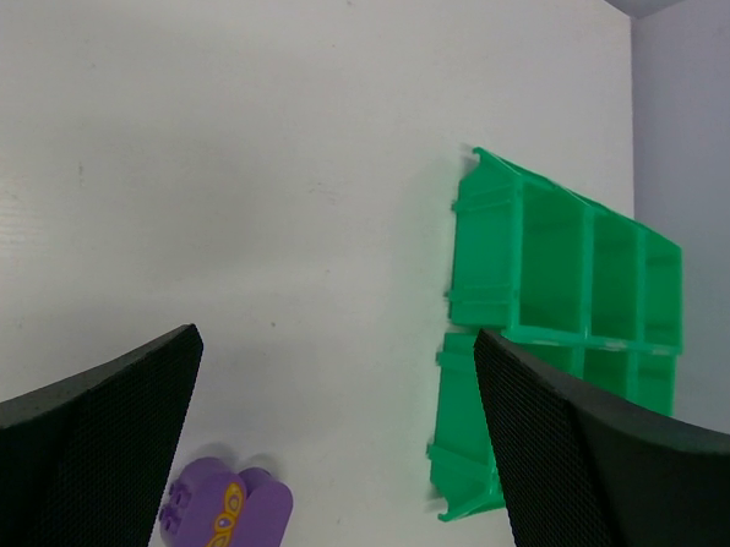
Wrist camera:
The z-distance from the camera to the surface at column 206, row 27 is thirty-three centimetres.
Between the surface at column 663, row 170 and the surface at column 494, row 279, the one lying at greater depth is the surface at column 663, row 170.
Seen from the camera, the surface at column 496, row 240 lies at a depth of forty-three centimetres.
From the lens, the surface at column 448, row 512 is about forty-three centimetres away.
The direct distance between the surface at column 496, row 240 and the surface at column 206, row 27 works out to twenty-nine centimetres.
